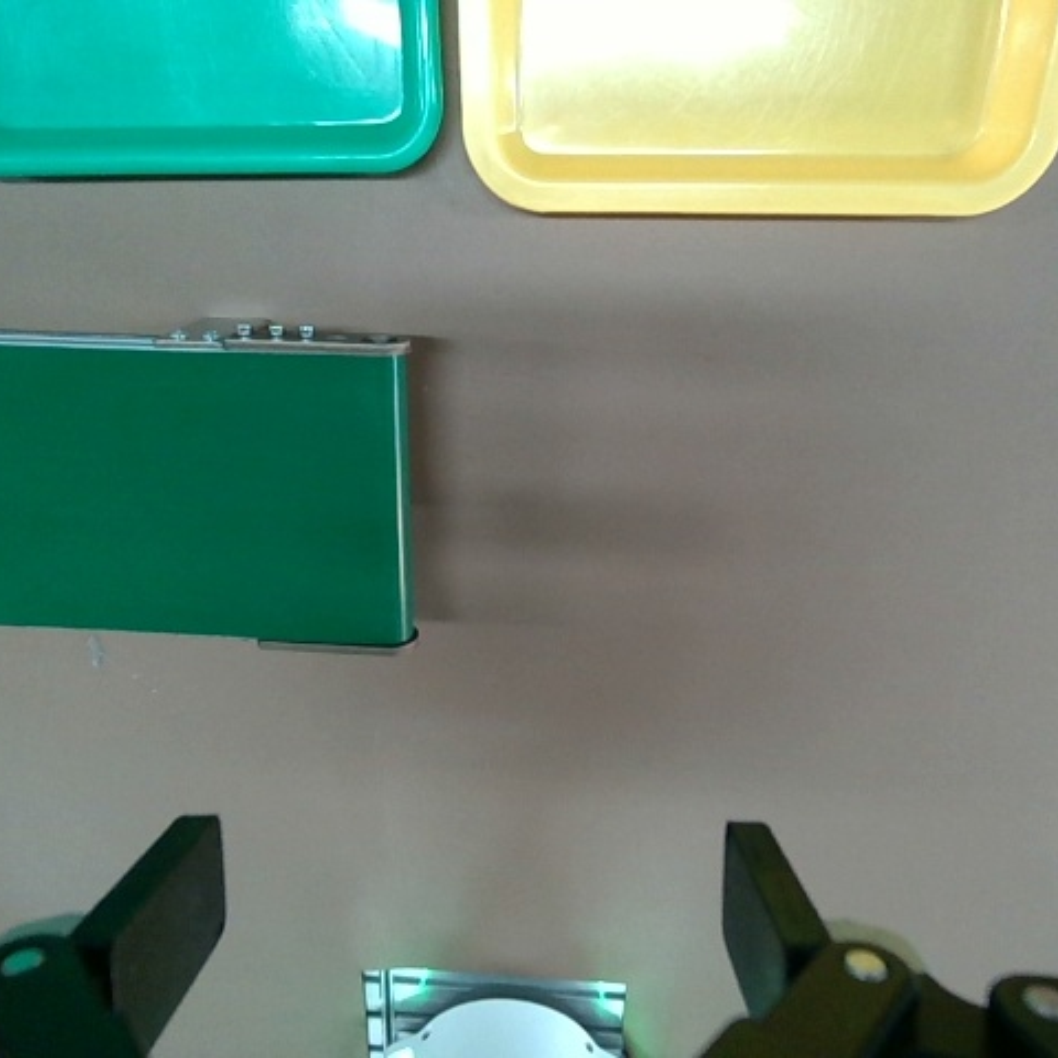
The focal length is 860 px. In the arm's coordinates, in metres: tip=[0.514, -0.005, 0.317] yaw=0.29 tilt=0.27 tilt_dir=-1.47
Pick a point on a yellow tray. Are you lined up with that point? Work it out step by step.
Yellow tray: at (922, 109)
Going straight down, the gripper lands at: (542, 424)
Gap right in the image ≈ 0.178 m
Gap up in the image ≈ 0.152 m
Image right, in the arm's axes = (cos(yaw), sin(yaw)) = (cos(0.29), sin(0.29)) = (0.958, 0.286)
Image up, in the arm's axes = (-sin(yaw), cos(yaw)) = (-0.286, 0.958)
Move = gap right × image right + gap up × image up = 0.178 × (0.958, 0.286) + 0.152 × (-0.286, 0.958) = (0.127, 0.197) m
New position = tip + move = (0.514, -0.005) + (0.127, 0.197) = (0.641, 0.192) m
Distance to move = √(0.127² + 0.197²) = 0.234 m
Lined up (within 0.02 m)? 0.234 ≥ 0.02, so no
